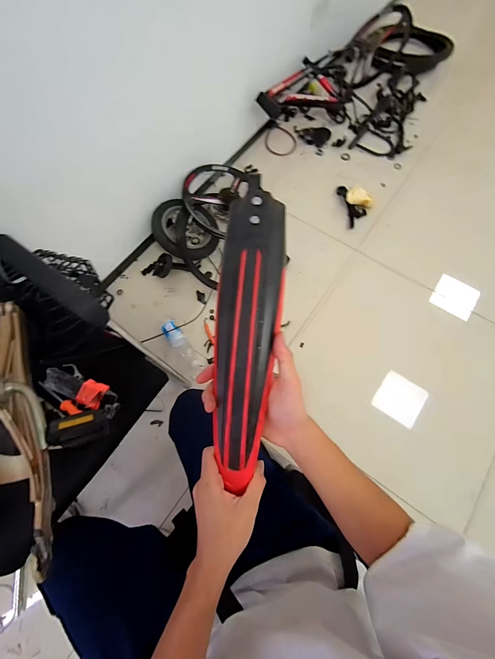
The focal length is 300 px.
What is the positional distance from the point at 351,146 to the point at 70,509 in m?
2.012

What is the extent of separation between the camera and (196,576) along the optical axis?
324mm

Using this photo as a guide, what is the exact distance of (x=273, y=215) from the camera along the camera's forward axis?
34.3 centimetres

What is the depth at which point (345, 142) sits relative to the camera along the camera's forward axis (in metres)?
1.582

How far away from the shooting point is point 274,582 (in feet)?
1.479

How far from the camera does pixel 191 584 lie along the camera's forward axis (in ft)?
1.071

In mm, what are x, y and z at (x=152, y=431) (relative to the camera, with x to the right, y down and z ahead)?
(-348, 376, 1087)

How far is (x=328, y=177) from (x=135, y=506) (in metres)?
1.639

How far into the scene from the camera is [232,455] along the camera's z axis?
35.4cm

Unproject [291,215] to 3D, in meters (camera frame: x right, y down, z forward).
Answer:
(0.216, -0.565, 1.460)

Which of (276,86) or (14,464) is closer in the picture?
(14,464)

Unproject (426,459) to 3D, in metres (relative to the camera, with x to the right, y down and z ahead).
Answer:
(0.655, 0.474, 1.079)

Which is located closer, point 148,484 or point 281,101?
point 148,484

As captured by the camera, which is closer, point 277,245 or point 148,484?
point 277,245

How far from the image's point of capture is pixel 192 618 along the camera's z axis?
0.307 meters

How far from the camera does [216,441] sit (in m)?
0.361

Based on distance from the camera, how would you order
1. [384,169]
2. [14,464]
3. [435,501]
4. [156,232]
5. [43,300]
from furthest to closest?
[384,169] > [156,232] > [435,501] > [43,300] > [14,464]

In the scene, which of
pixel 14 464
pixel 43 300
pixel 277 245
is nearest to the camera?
pixel 277 245

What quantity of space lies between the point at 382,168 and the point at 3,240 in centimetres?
164.4

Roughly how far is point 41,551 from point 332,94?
6.981ft

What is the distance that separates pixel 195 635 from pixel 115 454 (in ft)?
2.893

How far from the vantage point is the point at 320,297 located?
50.06 inches

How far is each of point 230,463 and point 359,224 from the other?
1.339 metres
